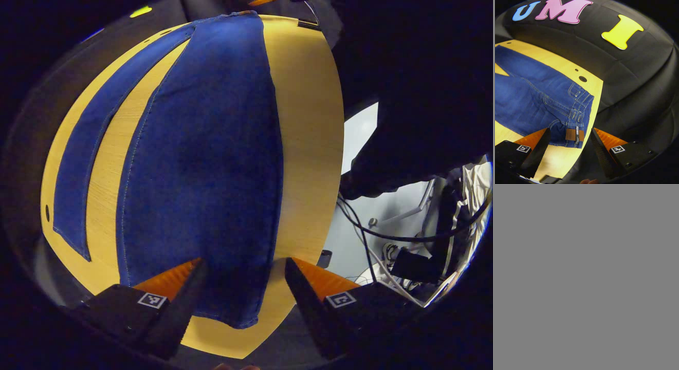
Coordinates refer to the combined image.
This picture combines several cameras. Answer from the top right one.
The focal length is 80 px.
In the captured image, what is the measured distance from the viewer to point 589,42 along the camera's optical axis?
0.418 m

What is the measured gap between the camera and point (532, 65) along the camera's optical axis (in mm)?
329

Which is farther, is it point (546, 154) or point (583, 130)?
point (583, 130)

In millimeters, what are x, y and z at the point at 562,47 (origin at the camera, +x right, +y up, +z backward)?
(-151, 352, -475)

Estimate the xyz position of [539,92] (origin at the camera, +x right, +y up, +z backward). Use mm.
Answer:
(-176, 0, -269)

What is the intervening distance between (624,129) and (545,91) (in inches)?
24.99

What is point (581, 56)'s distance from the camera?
0.510 meters

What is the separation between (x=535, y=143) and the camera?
6.9 centimetres

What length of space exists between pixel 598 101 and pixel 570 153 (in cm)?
30.7

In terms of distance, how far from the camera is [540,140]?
0.081m

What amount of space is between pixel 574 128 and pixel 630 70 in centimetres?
51.4

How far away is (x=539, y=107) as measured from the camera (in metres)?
0.229

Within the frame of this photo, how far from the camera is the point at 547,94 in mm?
283

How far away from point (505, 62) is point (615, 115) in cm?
87.5

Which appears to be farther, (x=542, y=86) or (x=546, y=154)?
(x=542, y=86)

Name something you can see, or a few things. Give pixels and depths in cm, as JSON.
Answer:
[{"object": "jeans", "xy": [520, 94], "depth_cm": 21.3}]

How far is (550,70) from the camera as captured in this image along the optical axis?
1.247 feet

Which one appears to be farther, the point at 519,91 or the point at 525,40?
the point at 525,40
